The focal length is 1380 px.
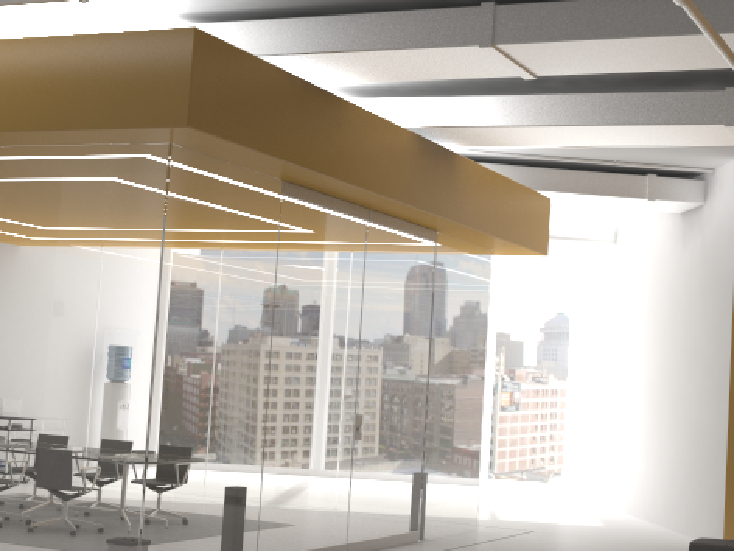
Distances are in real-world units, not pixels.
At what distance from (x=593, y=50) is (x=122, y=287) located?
3848 millimetres

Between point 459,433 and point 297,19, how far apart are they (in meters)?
6.31

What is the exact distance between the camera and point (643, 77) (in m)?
12.3

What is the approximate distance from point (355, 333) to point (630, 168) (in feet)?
18.9

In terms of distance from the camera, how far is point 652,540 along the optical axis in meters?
16.1

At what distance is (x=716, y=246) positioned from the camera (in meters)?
16.6

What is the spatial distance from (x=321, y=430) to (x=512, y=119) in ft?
10.9

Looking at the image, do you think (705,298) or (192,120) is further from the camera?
(705,298)

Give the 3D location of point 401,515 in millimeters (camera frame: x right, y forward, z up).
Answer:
(358, 14119, -2457)

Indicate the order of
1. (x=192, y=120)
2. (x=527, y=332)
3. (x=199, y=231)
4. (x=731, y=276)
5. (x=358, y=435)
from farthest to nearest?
1. (x=527, y=332)
2. (x=731, y=276)
3. (x=358, y=435)
4. (x=199, y=231)
5. (x=192, y=120)

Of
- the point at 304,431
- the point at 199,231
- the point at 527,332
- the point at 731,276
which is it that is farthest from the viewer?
the point at 527,332

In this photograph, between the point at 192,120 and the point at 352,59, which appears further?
the point at 352,59

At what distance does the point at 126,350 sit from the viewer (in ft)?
33.2

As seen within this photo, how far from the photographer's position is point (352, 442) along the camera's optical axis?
42.7 ft

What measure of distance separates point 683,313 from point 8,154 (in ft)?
32.4

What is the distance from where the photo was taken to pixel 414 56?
10.5 metres

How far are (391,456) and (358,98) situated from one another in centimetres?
358

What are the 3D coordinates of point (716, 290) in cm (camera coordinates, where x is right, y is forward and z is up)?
(419, 1651, -18)

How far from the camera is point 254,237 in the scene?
11263 millimetres

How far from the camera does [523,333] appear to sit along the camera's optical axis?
23842mm

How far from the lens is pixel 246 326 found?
36.7ft

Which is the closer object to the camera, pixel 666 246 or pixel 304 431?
pixel 304 431

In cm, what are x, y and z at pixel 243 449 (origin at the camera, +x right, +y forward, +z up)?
(-100, 1119, -140)
